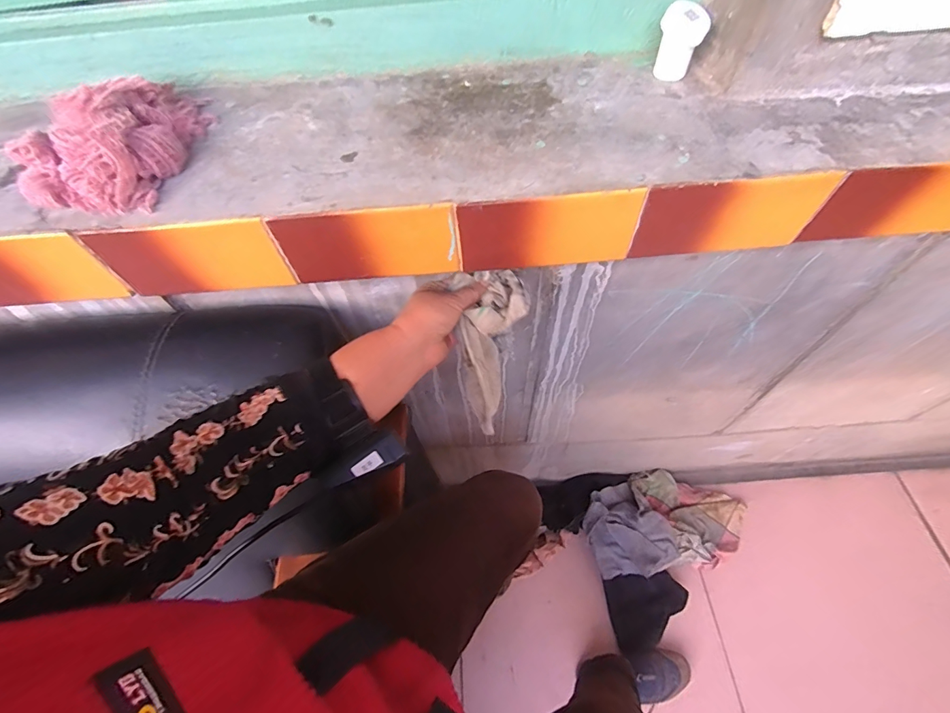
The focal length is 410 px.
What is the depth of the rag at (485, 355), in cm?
41.7
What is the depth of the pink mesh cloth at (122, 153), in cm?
35.5
